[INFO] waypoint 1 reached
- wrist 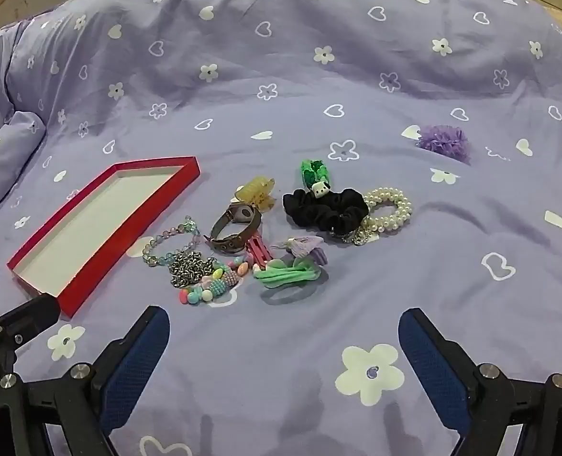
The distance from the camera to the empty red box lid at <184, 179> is 40 centimetres.
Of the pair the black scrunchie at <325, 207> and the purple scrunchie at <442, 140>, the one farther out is the purple scrunchie.
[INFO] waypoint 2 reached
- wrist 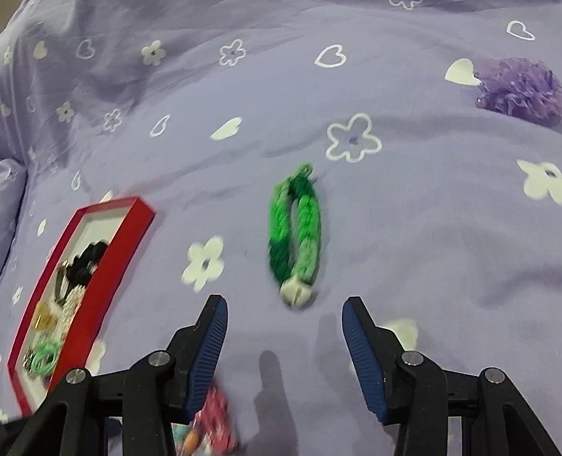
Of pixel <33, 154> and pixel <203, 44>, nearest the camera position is pixel <203, 44>.
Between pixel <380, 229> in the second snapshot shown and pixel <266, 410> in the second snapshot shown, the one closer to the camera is pixel <266, 410> in the second snapshot shown.
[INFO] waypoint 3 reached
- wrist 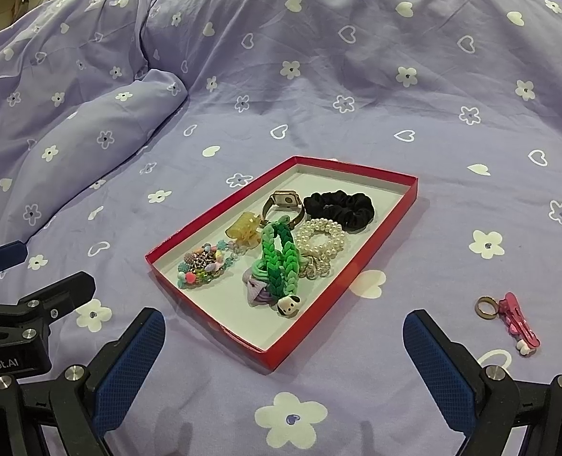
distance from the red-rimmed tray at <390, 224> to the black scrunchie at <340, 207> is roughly 7 centimetres
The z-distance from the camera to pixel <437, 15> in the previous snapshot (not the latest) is 24 centimetres.
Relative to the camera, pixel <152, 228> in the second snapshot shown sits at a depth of 28 centimetres.
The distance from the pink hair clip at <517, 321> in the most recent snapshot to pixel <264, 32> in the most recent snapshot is 67 centimetres.
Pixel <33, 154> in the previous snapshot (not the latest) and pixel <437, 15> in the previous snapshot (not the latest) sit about 87 centimetres from each other.
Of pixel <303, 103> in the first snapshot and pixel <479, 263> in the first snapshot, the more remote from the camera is pixel <303, 103> in the first snapshot.
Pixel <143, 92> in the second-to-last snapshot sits 41 centimetres from the camera.
